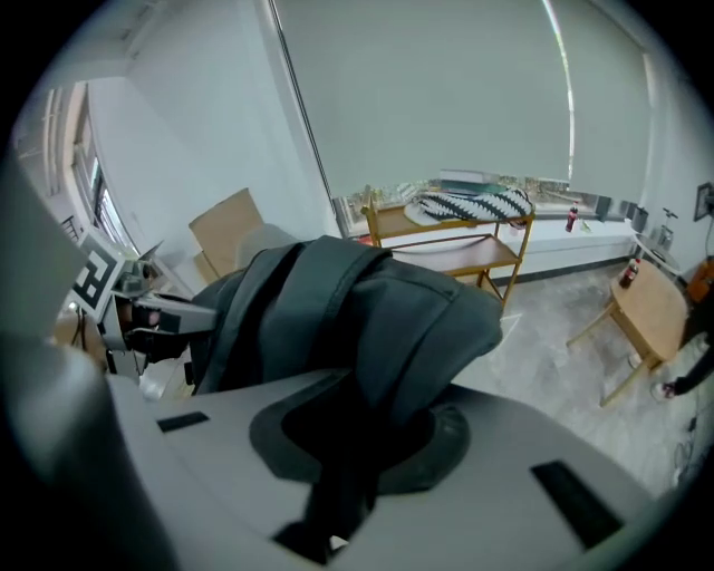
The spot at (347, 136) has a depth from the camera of 73.4 cm.
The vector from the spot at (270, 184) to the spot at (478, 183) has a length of 94.0 cm.
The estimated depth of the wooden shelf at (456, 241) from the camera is 85.7 cm.
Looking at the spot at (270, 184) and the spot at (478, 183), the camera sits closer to the spot at (478, 183).
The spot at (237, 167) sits 68.1 cm from the camera.
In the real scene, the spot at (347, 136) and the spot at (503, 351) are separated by 146.6 cm, point to point.
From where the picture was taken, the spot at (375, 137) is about 72.8 cm away.
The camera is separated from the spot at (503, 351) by 73.8 cm.
